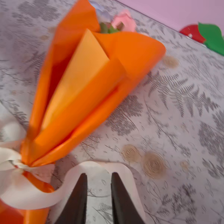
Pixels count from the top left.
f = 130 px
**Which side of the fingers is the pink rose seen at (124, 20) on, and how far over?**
right by 0.053 m

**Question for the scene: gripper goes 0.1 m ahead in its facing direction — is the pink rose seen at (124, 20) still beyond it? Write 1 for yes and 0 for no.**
1

